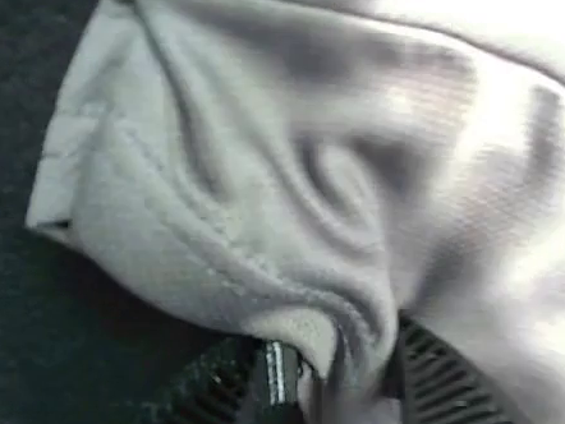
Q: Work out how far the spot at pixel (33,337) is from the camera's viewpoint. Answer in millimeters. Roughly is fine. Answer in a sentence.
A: The depth of the spot at pixel (33,337) is 132 millimeters.
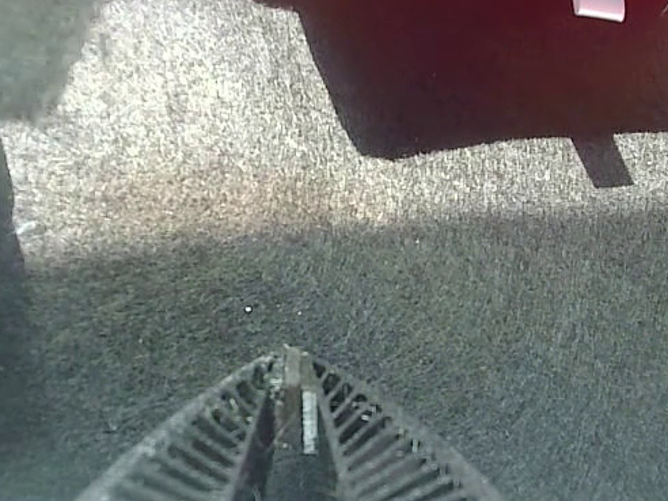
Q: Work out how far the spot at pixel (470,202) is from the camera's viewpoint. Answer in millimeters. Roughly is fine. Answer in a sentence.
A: The depth of the spot at pixel (470,202) is 175 millimeters.
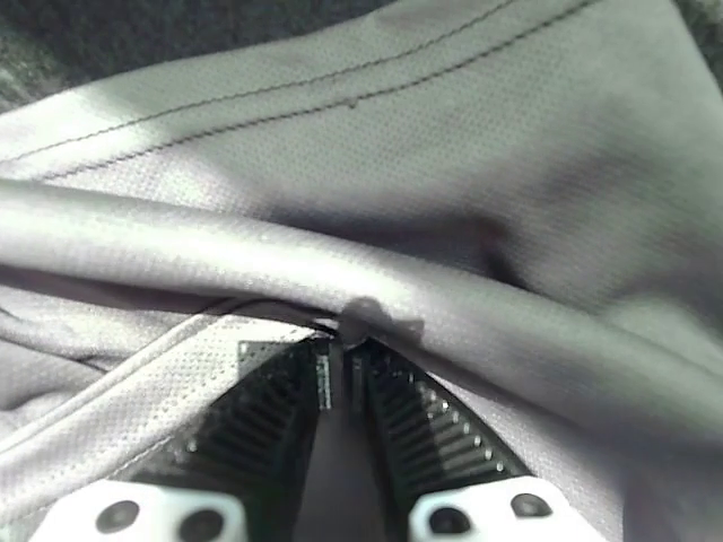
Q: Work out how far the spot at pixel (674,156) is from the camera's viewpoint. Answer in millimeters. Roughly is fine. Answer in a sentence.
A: The depth of the spot at pixel (674,156) is 105 millimeters.
